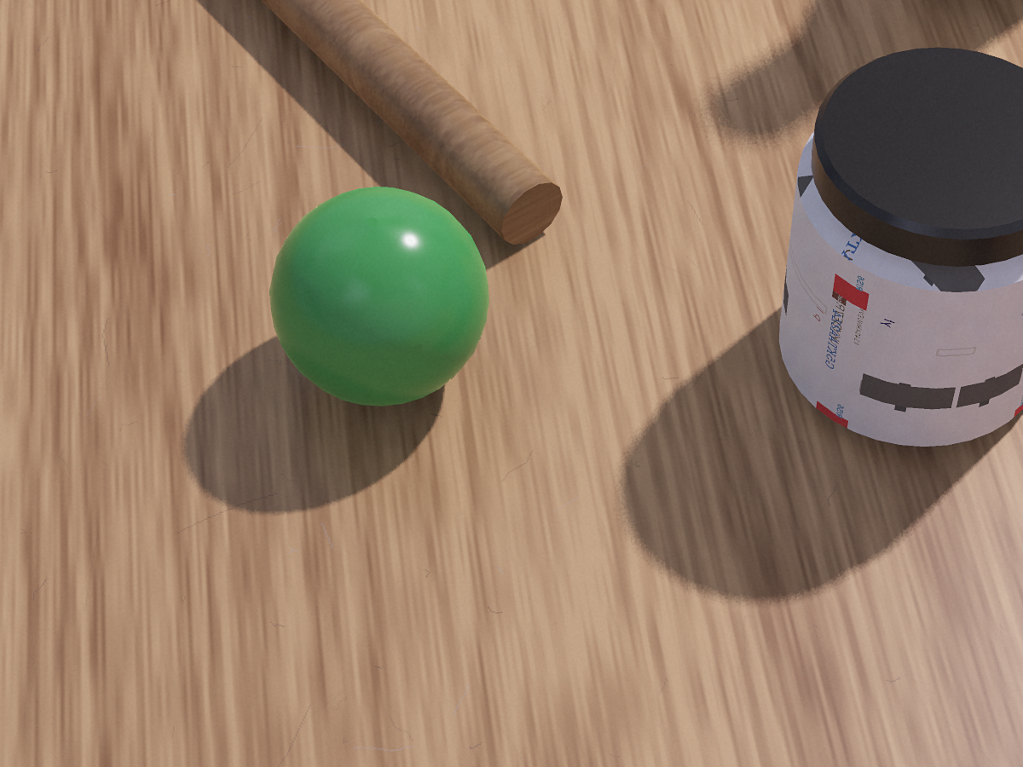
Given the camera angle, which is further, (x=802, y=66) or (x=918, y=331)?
(x=802, y=66)

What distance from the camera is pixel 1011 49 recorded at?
78.1 centimetres

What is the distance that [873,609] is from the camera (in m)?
0.635

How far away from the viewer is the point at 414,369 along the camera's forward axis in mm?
648

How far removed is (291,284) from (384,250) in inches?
1.21

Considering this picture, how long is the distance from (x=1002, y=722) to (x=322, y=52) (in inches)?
13.00

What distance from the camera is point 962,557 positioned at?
645mm

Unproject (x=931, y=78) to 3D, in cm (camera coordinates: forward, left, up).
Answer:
(63.3, -12.1, 8.8)

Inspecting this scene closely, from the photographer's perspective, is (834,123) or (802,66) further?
(802,66)

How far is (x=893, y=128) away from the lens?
2.037ft

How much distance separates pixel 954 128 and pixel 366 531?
0.208 m

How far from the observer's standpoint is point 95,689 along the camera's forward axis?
0.623 m

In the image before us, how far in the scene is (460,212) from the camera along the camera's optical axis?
2.416 feet

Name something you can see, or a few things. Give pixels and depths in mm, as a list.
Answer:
- jar [911,250]: 604 mm

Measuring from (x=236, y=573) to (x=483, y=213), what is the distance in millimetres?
150

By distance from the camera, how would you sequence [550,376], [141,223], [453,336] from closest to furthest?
[453,336], [550,376], [141,223]

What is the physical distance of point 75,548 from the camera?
654 mm

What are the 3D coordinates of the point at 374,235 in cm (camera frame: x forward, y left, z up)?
(64.0, 4.0, 4.3)
